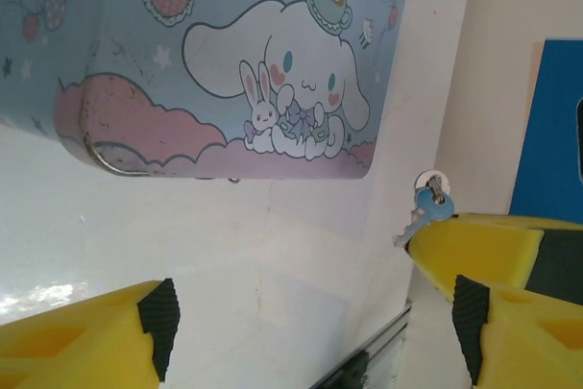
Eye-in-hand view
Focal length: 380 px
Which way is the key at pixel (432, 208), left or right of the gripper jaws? Right
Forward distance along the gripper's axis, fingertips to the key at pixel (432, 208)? 4.4 cm
